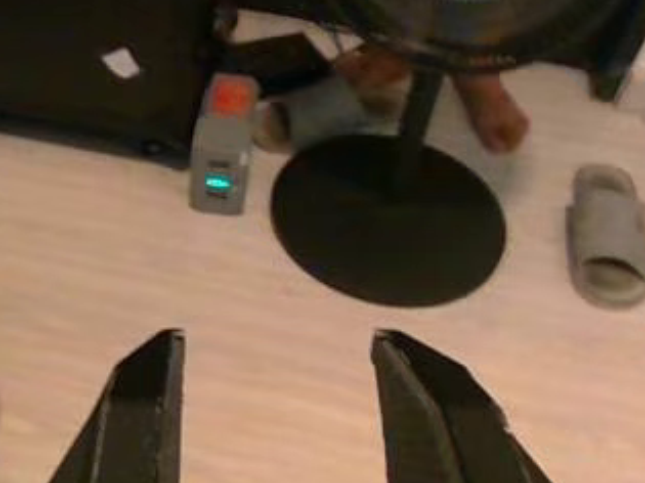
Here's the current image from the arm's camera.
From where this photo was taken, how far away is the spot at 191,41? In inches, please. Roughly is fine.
41 inches from the camera.

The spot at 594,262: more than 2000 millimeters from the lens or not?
no

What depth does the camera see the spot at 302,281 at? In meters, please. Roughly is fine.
Roughly 1.09 meters from the viewpoint.

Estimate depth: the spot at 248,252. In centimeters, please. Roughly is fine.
I'd say 111 centimeters.

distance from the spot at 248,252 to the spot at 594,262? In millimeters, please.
Around 459 millimeters.

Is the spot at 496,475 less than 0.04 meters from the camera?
no

